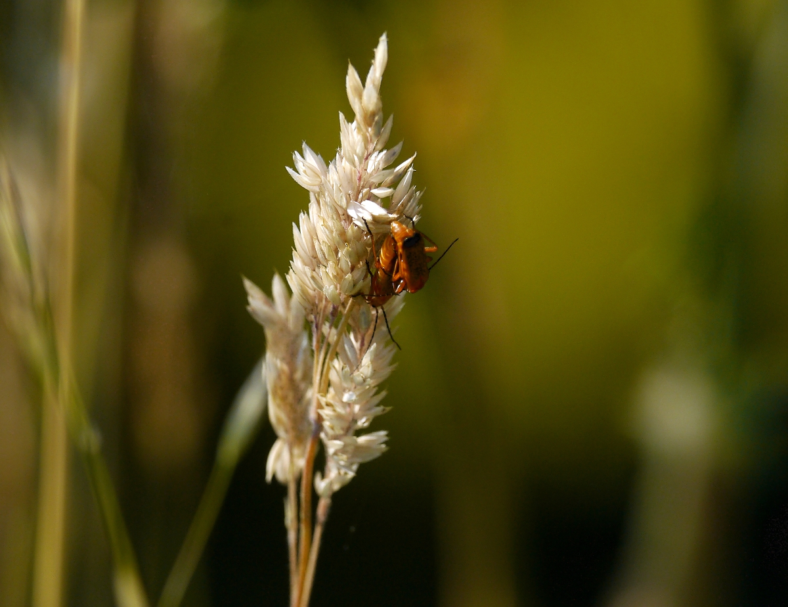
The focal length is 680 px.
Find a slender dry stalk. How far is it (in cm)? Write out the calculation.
Position in the image: (292, 531)
Edges: (291, 456), (294, 604)
Span in the image = √((294 − 291)² + (604 − 456)²) = 148 px
Physical span ≈ 1.5 cm
Distance = focal length × physical span / span in the image = 680 × 1.5 / 148 = 6.9 cm
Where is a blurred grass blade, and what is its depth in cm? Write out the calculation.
Position in the image: (107, 505)
Edges: (72, 379), (137, 606)
Span in the image = √((137 − 72)² + (606 − 379)²) = 236 px
Physical span ≈ 2.4 cm
Distance = focal length × physical span / span in the image = 680 × 2.4 / 236 = 6.9 cm
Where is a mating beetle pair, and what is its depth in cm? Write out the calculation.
Position in the image: (399, 267)
Edges: (370, 342), (417, 230)
Span in the image = √((417 − 370)² + (342 − 230)²) = 121 px
Physical span ≈ 1.3 cm
Distance = focal length × physical span / span in the image = 680 × 1.3 / 121 = 7.3 cm
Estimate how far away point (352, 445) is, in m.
0.068
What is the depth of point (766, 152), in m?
0.097
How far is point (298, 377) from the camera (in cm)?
7.4
